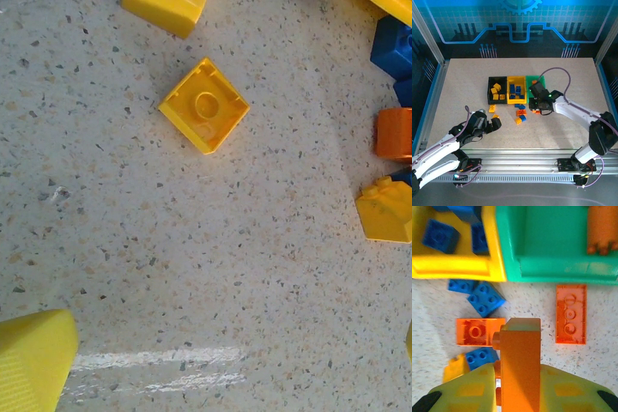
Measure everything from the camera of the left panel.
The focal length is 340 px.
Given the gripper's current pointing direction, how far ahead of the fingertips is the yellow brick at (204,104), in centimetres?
Still 8.8 centimetres.
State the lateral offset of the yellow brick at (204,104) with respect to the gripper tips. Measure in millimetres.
Maybe 17 millimetres to the left.
